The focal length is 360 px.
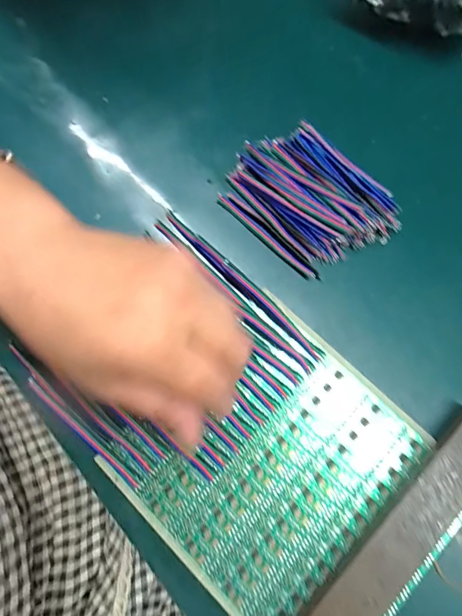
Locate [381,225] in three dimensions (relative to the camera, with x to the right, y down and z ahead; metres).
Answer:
(0.114, -0.063, 0.275)

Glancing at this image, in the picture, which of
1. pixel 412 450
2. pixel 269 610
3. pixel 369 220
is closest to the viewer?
pixel 269 610

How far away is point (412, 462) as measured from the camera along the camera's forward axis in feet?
0.783

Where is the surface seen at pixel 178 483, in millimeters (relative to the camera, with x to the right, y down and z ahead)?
(-34, 114, 235)

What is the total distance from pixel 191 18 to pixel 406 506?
1.795 ft

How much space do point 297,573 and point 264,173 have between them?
0.900ft

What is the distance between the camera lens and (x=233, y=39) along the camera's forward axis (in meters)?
0.484

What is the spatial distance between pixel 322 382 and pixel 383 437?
53mm

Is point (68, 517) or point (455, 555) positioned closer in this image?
point (455, 555)

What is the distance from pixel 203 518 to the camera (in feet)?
0.751

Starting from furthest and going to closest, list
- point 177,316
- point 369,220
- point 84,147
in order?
1. point 84,147
2. point 369,220
3. point 177,316

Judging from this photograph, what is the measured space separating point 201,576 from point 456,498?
0.526 ft

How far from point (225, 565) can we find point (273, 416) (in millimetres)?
93

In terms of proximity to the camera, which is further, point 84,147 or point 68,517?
point 84,147

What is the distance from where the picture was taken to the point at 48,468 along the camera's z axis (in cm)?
25.4

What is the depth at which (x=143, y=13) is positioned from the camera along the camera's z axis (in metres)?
0.403

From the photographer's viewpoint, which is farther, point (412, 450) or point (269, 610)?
point (412, 450)

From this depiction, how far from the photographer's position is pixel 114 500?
23.6 cm

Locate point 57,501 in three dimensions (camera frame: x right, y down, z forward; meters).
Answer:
(-0.122, 0.135, 0.254)

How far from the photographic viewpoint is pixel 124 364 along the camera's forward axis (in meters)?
0.145

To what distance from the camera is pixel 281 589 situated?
0.720 feet

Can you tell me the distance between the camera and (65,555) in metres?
0.252

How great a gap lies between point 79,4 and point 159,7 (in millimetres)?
89
